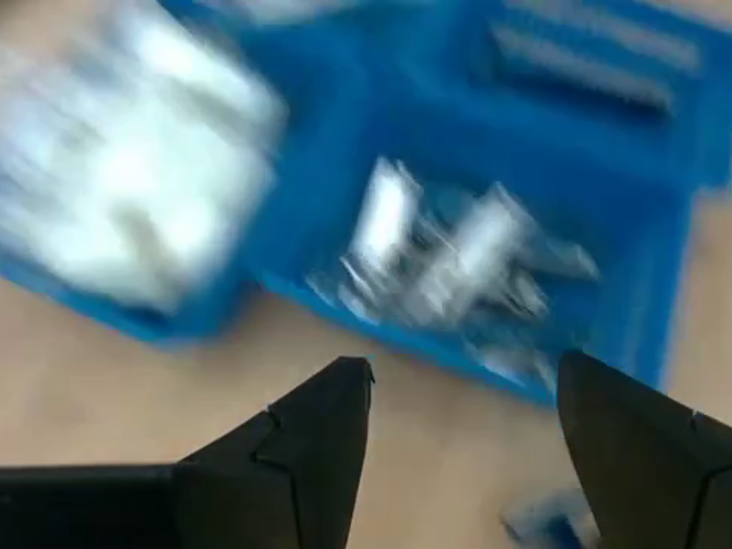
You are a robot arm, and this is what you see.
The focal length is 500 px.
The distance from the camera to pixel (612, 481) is 8 cm.
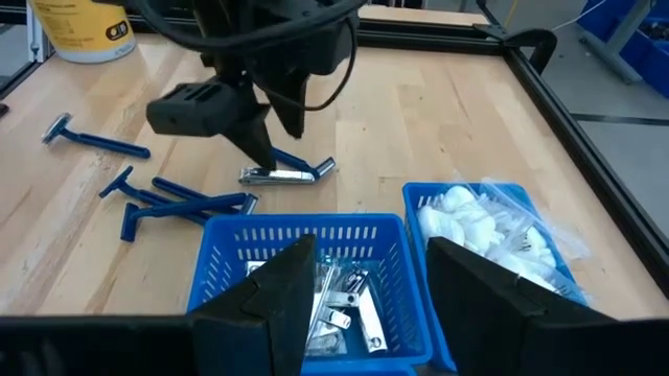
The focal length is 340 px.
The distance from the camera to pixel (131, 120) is 41 cm.
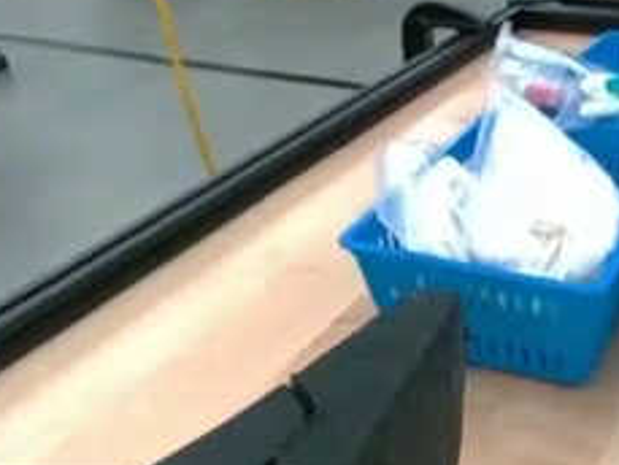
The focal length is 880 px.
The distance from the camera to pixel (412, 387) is 8 cm.
